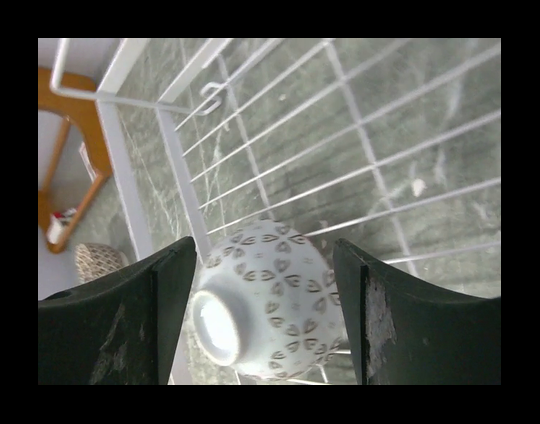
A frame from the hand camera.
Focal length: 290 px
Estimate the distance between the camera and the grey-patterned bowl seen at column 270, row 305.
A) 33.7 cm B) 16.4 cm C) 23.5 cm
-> B
